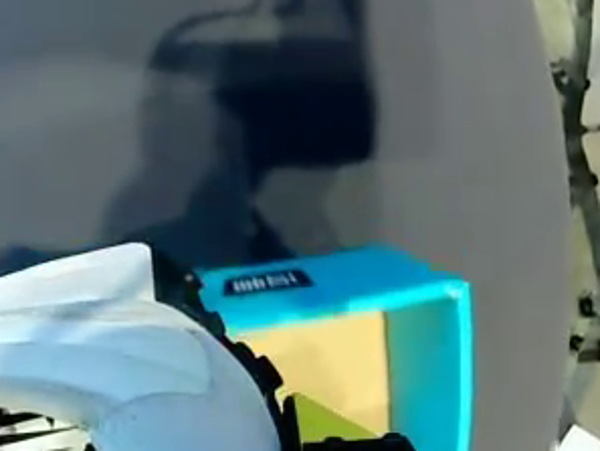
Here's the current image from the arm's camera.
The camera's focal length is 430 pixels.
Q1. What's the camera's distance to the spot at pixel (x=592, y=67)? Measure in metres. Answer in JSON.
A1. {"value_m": 1.130}

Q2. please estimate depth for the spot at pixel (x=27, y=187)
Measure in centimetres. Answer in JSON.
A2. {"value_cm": 31.5}

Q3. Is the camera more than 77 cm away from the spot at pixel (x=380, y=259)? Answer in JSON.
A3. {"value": false}

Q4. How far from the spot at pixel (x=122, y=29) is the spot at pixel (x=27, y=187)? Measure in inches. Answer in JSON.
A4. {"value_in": 6.3}

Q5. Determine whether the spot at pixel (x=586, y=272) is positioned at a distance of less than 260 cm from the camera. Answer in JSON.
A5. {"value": true}

